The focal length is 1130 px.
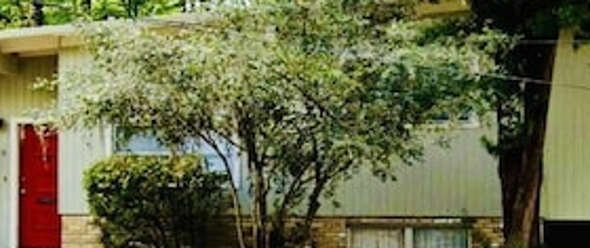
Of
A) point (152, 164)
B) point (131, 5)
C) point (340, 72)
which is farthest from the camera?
point (131, 5)

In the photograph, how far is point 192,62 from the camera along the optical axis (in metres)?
11.8

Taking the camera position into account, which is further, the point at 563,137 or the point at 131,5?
the point at 131,5

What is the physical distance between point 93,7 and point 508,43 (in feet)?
46.0

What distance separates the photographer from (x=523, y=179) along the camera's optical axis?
516 inches

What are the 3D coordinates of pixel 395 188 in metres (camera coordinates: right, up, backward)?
(1.31, -0.84, -14.69)

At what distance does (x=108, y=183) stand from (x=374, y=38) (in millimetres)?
3895

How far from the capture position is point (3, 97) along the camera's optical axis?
16.1 m

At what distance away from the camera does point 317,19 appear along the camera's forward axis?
1213cm

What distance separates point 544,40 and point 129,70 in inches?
183

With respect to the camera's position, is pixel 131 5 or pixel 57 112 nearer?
pixel 57 112

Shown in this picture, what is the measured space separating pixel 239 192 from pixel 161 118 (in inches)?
113

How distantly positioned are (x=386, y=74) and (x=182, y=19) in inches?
115

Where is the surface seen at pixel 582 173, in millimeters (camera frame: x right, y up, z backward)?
(3682, -634, -14334)

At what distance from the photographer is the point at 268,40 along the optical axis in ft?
39.6

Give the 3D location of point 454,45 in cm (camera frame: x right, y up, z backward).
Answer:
(171, 85, -1204)

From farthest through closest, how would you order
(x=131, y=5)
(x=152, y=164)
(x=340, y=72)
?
(x=131, y=5)
(x=152, y=164)
(x=340, y=72)

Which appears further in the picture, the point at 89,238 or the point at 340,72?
the point at 89,238

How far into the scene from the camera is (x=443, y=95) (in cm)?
1212

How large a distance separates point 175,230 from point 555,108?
5079 millimetres

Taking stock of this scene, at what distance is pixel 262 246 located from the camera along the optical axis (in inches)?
535

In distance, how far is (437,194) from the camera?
48.0 feet

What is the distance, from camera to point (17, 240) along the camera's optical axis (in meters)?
16.0
